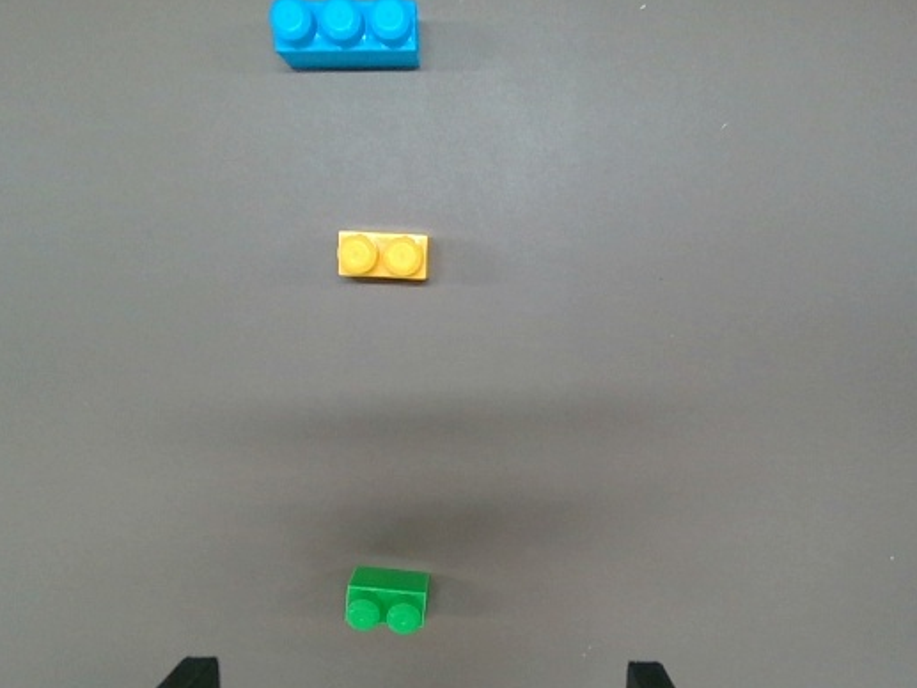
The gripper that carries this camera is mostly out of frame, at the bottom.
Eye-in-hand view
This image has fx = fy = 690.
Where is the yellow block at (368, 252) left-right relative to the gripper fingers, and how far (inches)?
left by 2.4
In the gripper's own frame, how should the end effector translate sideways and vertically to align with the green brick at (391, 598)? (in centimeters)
left by 5.2 and down by 11.4
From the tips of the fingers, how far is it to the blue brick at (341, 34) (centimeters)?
42.1
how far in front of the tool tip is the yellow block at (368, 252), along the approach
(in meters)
0.327
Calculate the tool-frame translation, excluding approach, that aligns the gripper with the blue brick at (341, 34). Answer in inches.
left by 2.9 and up by 11.1
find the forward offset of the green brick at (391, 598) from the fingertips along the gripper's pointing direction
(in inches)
14.4
